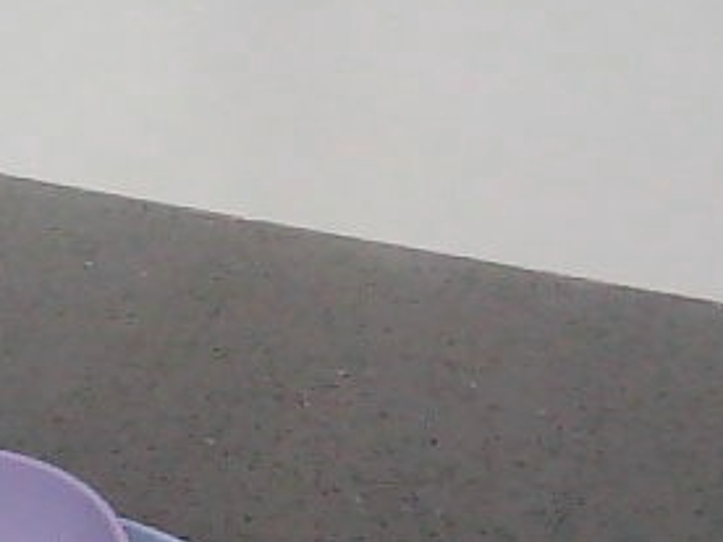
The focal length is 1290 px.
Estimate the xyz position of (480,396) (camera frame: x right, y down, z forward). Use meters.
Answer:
(0.053, 0.056, 0.582)

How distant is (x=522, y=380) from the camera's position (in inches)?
23.45

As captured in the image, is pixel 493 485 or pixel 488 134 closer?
pixel 493 485

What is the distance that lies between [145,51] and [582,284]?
0.265 metres

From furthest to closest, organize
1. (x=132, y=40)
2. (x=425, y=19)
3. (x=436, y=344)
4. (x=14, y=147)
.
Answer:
(x=14, y=147) → (x=132, y=40) → (x=425, y=19) → (x=436, y=344)

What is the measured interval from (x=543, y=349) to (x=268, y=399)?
140mm

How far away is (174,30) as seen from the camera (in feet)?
2.279

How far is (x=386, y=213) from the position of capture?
70.9cm

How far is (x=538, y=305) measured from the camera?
661mm

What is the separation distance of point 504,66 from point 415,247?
112 millimetres

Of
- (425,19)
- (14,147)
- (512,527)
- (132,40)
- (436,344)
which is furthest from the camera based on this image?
(14,147)

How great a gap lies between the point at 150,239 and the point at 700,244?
0.286 m

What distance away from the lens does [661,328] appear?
2.136ft

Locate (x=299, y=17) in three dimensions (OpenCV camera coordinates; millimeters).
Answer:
(-32, -131, 674)

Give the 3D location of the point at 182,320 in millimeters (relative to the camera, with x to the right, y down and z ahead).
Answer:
(-86, 24, 621)

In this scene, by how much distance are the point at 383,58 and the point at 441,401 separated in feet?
0.639

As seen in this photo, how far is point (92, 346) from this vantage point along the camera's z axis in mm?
593

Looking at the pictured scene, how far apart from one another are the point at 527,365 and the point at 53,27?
321 mm

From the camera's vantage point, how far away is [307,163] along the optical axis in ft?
2.322

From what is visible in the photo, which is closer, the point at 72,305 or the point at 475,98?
the point at 72,305

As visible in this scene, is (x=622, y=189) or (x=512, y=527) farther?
(x=622, y=189)

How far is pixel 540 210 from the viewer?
26.98 inches

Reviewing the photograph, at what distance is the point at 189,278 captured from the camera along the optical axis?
0.659m
